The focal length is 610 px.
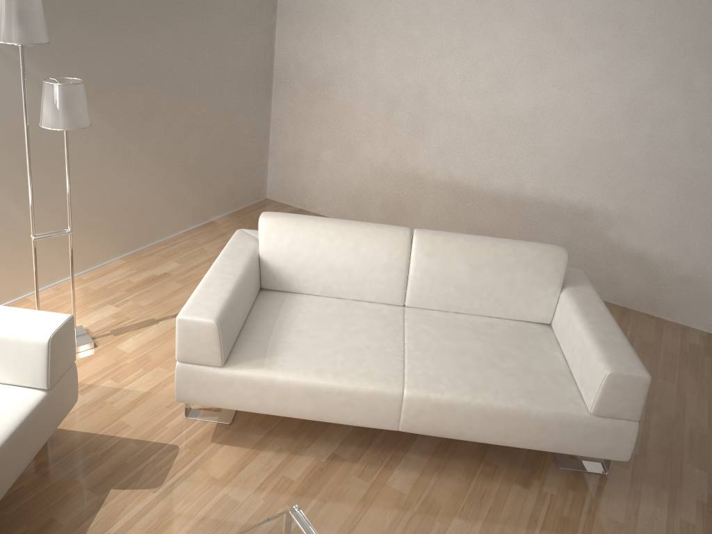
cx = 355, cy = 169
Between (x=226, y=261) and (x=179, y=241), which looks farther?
(x=179, y=241)

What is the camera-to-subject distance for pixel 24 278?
10.9 ft

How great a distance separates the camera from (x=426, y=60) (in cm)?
424

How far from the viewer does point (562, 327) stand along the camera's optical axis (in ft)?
8.85

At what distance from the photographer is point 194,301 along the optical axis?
238 cm

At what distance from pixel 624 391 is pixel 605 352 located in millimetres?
153

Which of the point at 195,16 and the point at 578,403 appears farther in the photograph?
the point at 195,16

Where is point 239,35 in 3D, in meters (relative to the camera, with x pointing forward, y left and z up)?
(4.44, 0.85, 0.98)

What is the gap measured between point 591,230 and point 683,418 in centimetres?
131

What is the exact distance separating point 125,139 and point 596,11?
9.69 ft

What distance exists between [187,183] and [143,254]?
0.59m

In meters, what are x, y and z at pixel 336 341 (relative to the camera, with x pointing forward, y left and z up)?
(2.53, 0.08, -0.71)

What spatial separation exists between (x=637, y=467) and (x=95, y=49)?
337cm

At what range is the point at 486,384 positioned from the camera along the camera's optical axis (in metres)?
2.36

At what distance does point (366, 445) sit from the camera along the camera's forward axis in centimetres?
253

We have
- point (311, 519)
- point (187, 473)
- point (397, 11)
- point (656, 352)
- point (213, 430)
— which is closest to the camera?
point (311, 519)

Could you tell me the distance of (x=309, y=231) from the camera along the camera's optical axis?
2864 millimetres

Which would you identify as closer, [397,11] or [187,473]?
[187,473]

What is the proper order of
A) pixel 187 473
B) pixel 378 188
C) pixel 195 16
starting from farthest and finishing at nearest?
pixel 378 188 > pixel 195 16 > pixel 187 473

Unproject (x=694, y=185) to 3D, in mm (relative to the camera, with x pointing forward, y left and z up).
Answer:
(3591, -1995, -97)

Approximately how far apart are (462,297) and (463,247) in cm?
23

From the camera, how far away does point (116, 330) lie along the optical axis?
10.3 ft

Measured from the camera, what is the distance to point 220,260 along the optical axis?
2.74m
